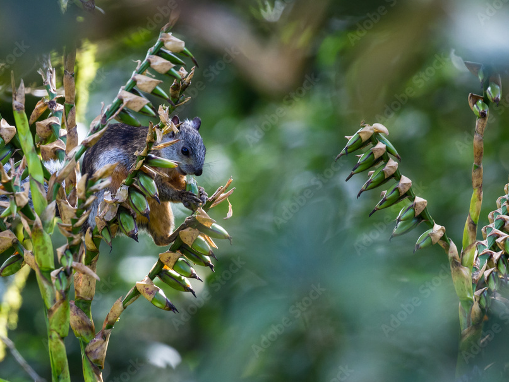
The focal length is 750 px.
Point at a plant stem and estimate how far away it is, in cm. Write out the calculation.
Pixel: (474, 196)
Opposite edges: (469, 271), (482, 118)
Size in pixels = sqrt((482 - 469)^2 + (271 - 118)^2) = 154 px
Real size: about 14.2 cm
Depth = focal length * real size / size in pixels = 750 * 14.2 / 154 = 69.2 cm
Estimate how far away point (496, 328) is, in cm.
76.0
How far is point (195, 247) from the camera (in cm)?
64.4
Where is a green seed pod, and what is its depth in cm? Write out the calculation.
Pixel: (394, 194)
Opposite edges: (368, 215), (410, 180)
Size in pixels = sqrt((410 - 368)^2 + (215 - 180)^2) = 55 px
Real size: about 4.9 cm
Depth = focal length * real size / size in pixels = 750 * 4.9 / 55 = 66.8 cm
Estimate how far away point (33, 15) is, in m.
0.62
